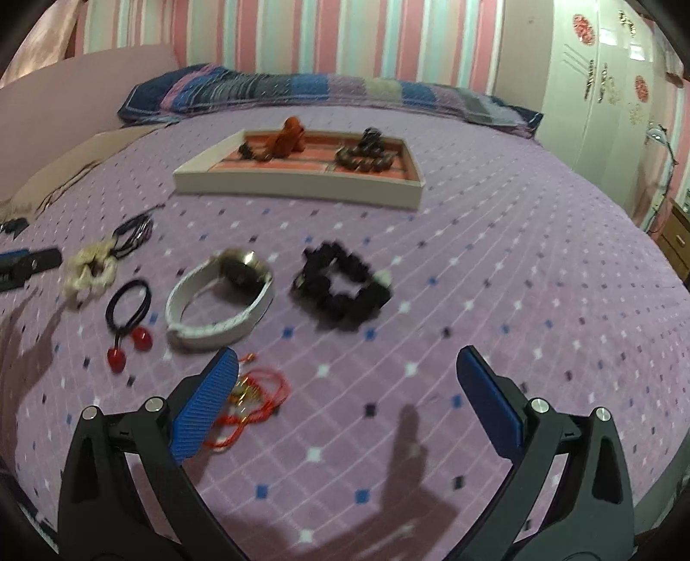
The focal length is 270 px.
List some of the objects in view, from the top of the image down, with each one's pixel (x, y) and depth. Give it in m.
- blue plaid blanket: [171, 96], 0.909 m
- orange figurine: [290, 139], 0.400 m
- brown beaded bracelet: [351, 159], 0.377 m
- white shallow box: [196, 176], 0.295 m
- black scrunchie: [313, 283], 0.174 m
- red string bracelet: [253, 382], 0.139 m

